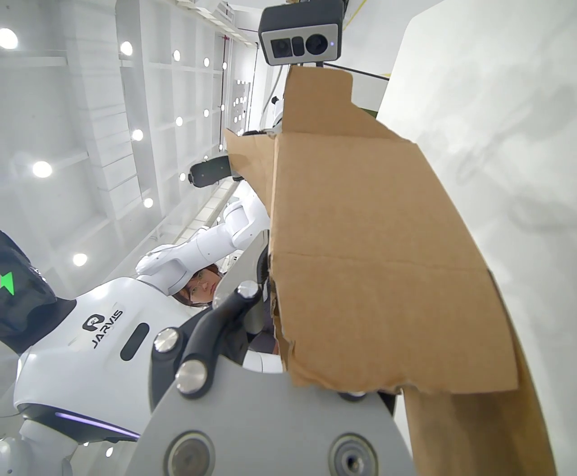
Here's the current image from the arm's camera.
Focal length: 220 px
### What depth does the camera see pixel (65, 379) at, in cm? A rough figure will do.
30

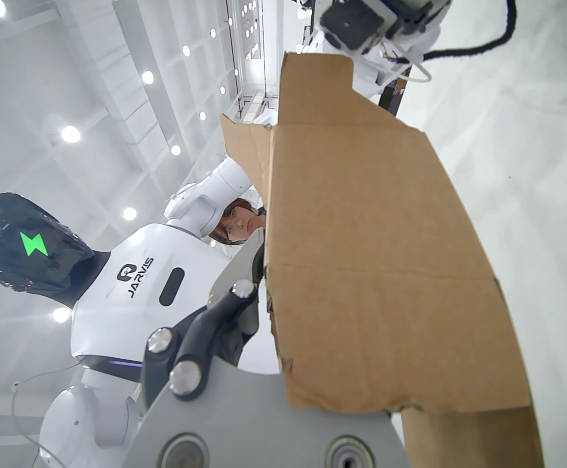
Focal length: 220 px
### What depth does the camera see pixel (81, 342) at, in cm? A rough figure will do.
34

